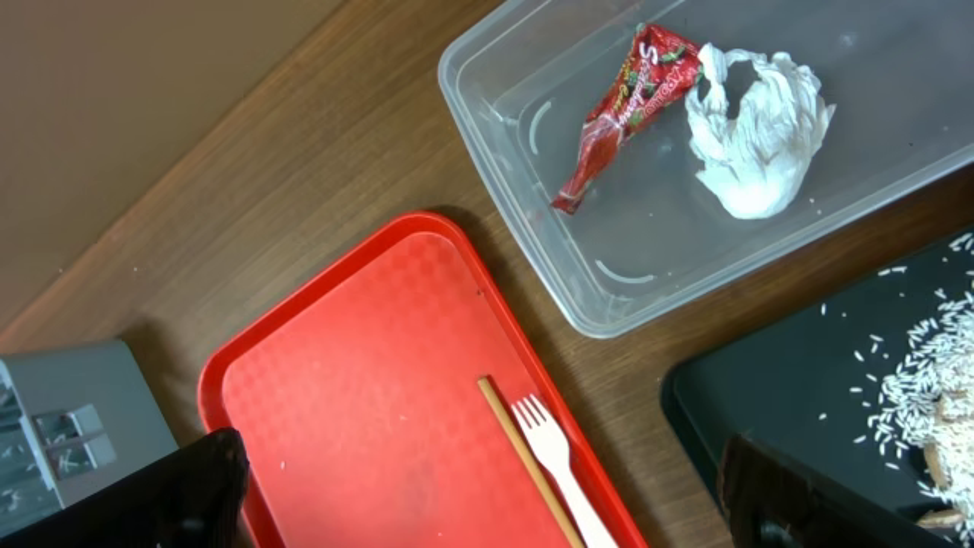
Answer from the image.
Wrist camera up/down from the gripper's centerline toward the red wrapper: Up
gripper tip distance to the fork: 0.272 m
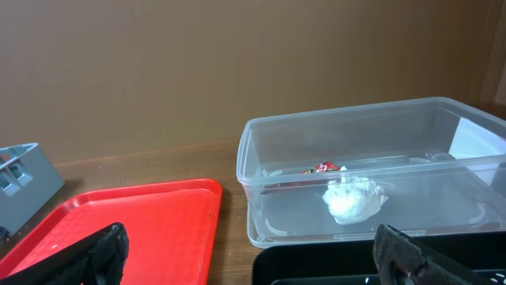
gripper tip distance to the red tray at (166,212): 0.356 m
